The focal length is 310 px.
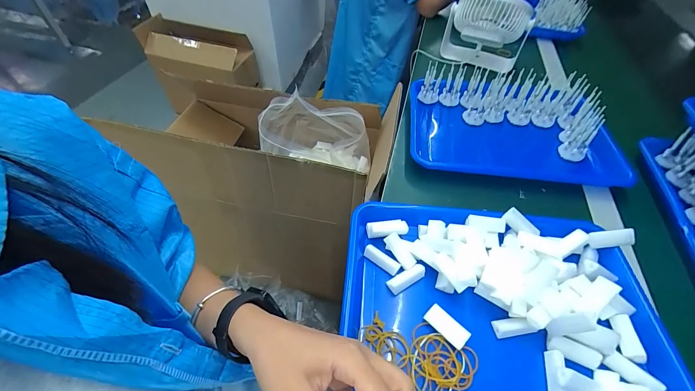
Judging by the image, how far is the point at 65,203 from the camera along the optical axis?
0.18 metres

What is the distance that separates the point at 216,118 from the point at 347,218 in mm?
616

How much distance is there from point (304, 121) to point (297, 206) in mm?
219

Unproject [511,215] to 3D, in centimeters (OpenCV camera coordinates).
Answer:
(21.0, 2.6, 39.0)

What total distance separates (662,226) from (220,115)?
104.0 cm

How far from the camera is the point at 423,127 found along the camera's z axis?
22.39 inches

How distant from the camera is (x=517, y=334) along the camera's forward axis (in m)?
0.32

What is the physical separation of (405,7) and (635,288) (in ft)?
3.09

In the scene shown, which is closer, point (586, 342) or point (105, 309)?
point (105, 309)

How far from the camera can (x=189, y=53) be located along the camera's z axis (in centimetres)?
142.9

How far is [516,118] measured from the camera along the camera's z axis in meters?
0.56

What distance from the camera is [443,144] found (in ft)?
1.92

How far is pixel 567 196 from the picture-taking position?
46.3 cm

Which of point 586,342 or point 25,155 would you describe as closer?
point 25,155

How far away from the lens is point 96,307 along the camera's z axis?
187mm

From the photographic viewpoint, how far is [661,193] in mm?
418

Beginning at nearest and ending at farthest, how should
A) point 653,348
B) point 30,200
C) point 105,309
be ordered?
point 30,200 → point 105,309 → point 653,348

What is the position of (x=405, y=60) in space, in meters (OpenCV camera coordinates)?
(0.202, -0.470, 1.066)

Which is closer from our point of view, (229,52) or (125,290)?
(125,290)

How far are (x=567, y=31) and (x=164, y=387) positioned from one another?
1062 millimetres

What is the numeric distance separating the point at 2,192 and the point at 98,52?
269.7 cm

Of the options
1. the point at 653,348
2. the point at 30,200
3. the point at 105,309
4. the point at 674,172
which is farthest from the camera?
the point at 674,172

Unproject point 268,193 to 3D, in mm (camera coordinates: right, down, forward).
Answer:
(-167, -5, 648)
